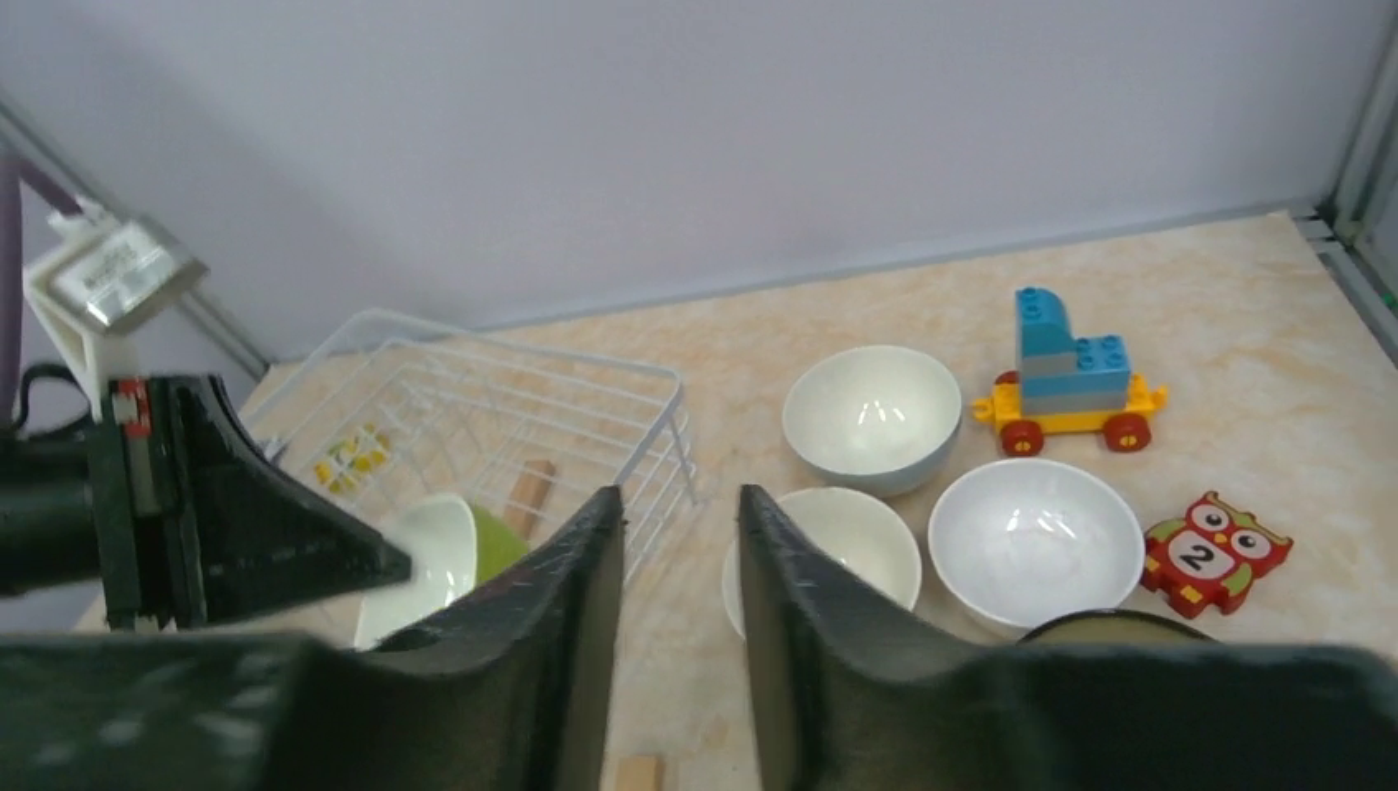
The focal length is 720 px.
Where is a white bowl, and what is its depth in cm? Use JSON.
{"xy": [1036, 542], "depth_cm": 44.1}
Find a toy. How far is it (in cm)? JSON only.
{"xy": [1210, 551], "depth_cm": 39.7}
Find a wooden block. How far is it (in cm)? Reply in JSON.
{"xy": [536, 478], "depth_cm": 61.1}
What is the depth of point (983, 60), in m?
0.55
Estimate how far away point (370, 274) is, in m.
0.82
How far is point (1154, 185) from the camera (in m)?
0.60
